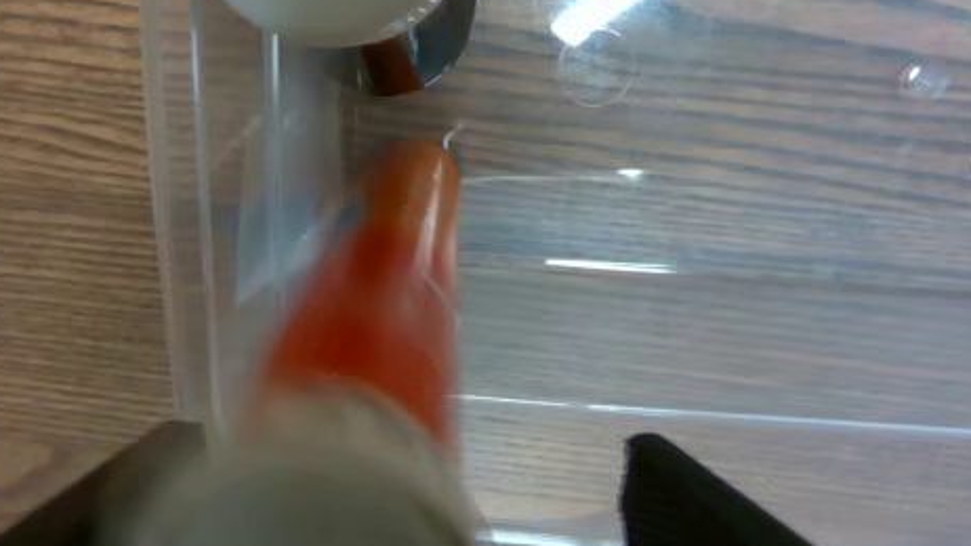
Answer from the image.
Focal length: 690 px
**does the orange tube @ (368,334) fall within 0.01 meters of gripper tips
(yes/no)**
no

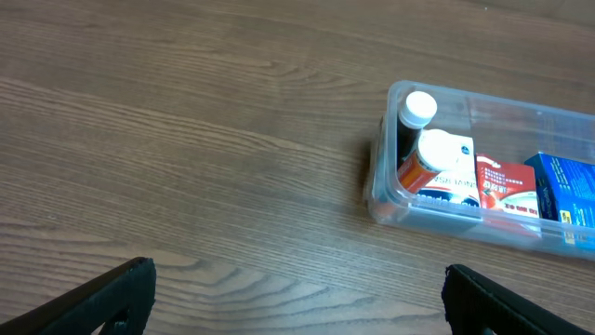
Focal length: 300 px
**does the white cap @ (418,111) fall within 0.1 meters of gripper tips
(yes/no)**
no

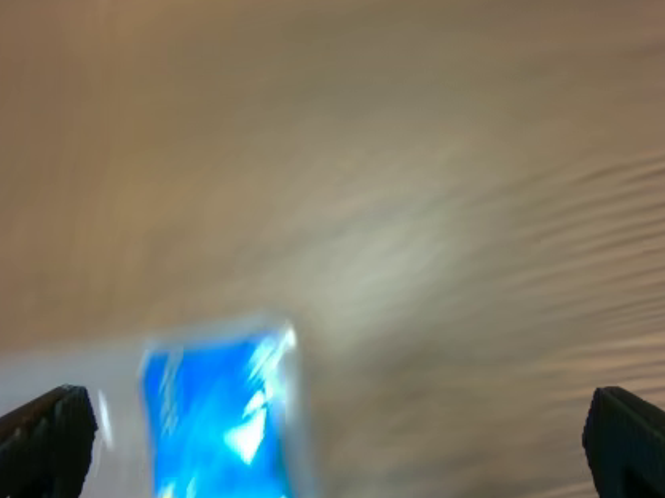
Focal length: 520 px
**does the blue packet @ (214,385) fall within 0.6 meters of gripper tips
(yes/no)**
yes

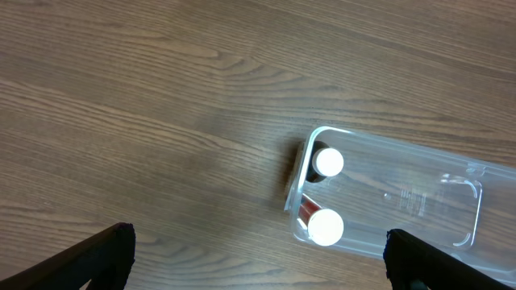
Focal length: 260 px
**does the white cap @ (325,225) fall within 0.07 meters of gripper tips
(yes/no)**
no

